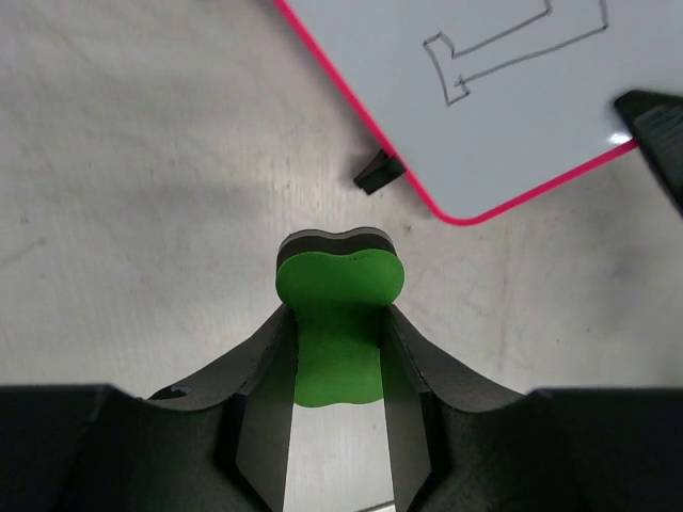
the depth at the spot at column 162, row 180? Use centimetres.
25.0 centimetres
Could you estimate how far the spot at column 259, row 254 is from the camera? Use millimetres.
280 millimetres
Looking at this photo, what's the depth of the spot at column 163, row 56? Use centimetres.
23.6 centimetres
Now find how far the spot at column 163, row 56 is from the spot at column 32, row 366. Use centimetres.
19.9 centimetres
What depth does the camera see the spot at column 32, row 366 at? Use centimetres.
24.9 centimetres
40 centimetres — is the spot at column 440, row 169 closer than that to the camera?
Yep
